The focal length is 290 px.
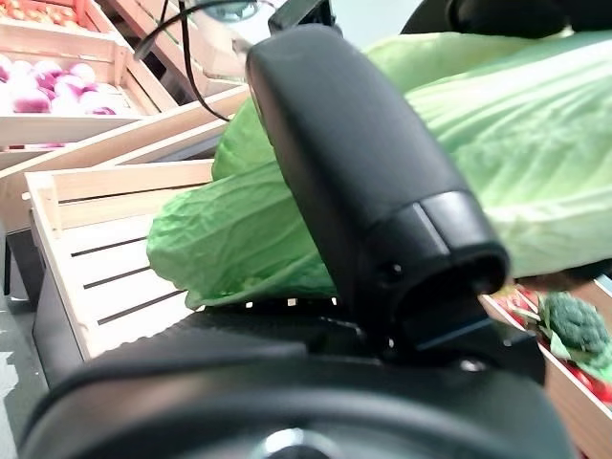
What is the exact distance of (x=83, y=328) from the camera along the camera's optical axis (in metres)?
0.339

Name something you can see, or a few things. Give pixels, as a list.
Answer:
- leaves [239,239]

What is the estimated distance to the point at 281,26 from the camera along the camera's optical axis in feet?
0.651

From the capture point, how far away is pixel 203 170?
663mm

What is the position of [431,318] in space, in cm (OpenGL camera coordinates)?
(2.5, -1.9, -5.7)

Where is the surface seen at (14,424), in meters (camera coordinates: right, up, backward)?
(-0.576, -0.401, -0.553)

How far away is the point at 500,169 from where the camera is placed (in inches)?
3.32

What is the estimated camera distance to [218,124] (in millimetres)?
666

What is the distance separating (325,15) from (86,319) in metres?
0.408

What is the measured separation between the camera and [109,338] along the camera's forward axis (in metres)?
0.443

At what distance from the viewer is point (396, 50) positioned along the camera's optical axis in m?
0.120

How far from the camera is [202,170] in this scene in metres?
0.661
